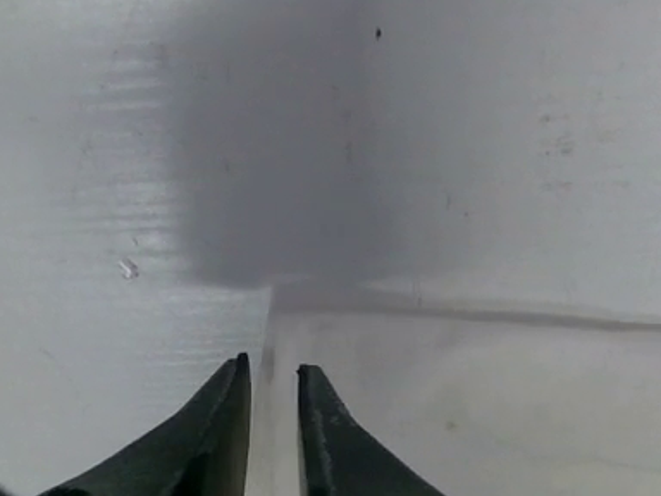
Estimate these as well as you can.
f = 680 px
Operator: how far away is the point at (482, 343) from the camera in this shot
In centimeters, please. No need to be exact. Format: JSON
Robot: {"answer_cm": 18}
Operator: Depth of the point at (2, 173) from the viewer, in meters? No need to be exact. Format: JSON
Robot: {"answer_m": 0.15}
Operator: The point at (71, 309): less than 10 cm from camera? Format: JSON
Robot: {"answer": false}
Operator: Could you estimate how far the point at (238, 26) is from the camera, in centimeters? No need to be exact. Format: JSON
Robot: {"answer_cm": 14}
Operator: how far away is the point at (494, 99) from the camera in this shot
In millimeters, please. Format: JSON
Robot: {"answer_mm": 155}
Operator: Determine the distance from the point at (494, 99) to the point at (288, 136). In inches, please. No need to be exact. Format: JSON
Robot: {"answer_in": 2}
